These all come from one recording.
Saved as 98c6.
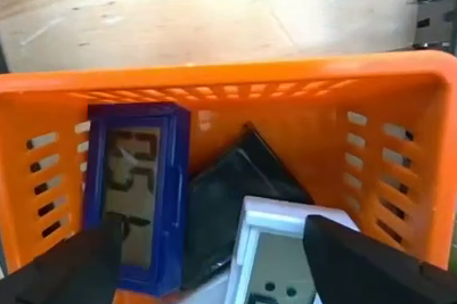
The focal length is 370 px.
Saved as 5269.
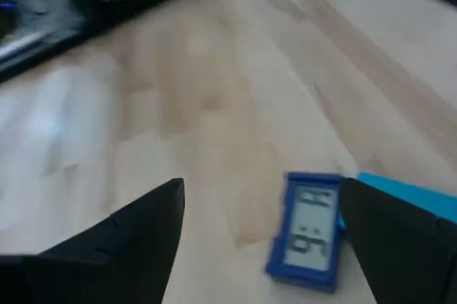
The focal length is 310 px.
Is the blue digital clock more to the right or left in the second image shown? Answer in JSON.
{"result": "right"}

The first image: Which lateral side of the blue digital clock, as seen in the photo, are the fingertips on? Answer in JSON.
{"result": "right"}

